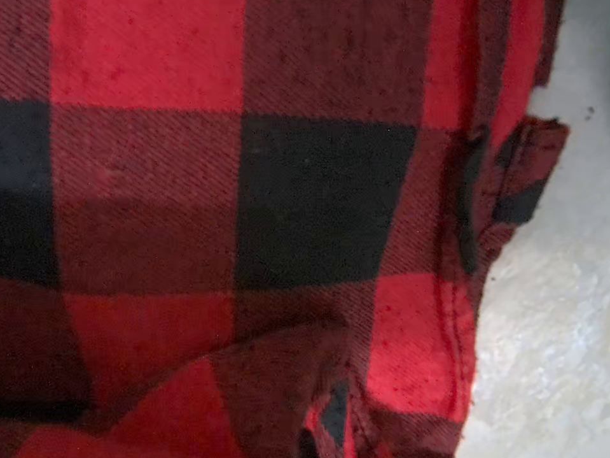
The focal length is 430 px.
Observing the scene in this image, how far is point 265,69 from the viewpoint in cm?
9.2

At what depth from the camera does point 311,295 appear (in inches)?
4.31

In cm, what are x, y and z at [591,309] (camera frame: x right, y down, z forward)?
(8.9, 2.3, 13.9)

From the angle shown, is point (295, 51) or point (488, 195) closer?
point (295, 51)

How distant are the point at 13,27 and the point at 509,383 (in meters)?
0.161

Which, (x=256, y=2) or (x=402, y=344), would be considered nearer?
(x=256, y=2)

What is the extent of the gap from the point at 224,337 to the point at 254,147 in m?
0.046

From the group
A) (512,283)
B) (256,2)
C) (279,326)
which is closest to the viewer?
(256,2)

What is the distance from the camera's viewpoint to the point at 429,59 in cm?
9.7

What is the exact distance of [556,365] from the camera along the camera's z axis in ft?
0.468

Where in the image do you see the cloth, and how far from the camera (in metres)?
[76,106], 0.088 metres

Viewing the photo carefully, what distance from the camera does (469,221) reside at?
10.8 centimetres

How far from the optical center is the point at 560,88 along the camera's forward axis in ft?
0.388

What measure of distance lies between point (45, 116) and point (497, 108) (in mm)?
101

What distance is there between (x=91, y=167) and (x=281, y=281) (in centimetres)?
5.0

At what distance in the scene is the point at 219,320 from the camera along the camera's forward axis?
10.8 centimetres

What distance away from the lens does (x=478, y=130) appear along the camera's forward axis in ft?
0.335

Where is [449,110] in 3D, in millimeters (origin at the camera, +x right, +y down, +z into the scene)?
(33, -26, 101)
